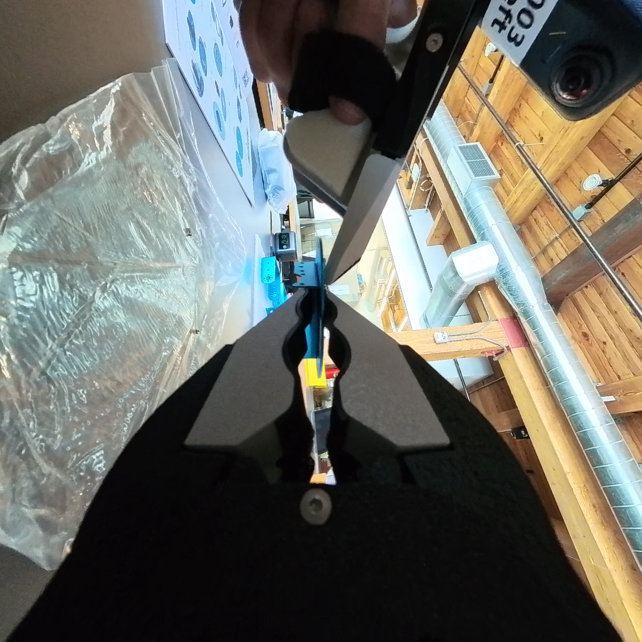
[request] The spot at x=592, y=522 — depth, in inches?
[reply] 81.6
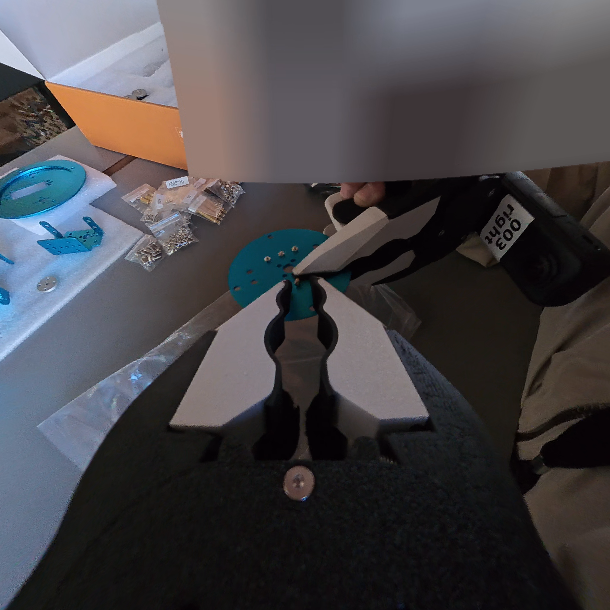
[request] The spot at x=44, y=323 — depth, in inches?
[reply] 10.6
